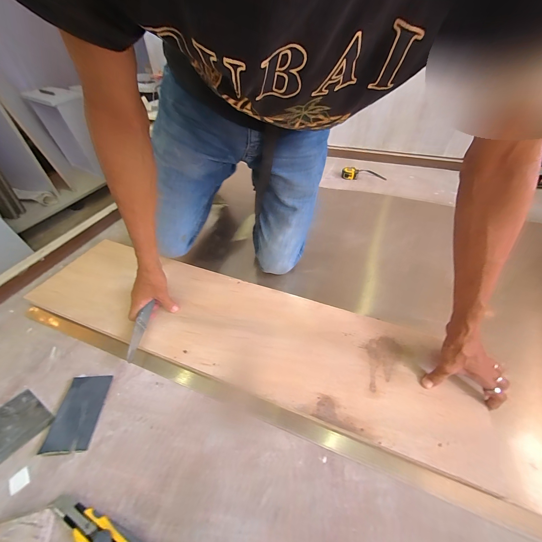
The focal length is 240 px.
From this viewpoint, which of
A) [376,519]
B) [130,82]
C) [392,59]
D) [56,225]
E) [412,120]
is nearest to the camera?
[392,59]

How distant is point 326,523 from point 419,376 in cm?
27.4

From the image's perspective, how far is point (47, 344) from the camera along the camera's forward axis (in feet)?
1.648

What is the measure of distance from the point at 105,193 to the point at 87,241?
1.175 metres

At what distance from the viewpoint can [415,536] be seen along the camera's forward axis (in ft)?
1.044

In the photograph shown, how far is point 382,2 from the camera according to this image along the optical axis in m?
0.166

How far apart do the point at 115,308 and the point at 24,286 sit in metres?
0.275

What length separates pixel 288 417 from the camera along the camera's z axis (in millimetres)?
405

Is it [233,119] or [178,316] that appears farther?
[178,316]

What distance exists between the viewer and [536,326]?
0.928 m

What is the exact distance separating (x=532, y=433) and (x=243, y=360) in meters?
1.156

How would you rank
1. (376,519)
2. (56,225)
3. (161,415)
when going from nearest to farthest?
(376,519) < (161,415) < (56,225)

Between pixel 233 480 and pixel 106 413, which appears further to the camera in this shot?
pixel 106 413

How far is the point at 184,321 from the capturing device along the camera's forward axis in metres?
0.521

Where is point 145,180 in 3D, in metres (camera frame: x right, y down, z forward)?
(-0.193, -0.138, 0.369)

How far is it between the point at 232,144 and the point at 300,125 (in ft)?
0.662

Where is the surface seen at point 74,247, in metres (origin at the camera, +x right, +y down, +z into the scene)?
(-0.582, -0.068, 0.712)

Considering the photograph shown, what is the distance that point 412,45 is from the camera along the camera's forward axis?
196mm

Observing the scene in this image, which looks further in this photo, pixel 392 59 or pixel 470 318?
pixel 470 318

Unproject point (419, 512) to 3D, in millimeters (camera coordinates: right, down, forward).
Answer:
(206, 335, 335)

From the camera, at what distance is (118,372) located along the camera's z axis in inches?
18.21

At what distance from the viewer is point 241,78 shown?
18.8 cm

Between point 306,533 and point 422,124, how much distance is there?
144.5 centimetres
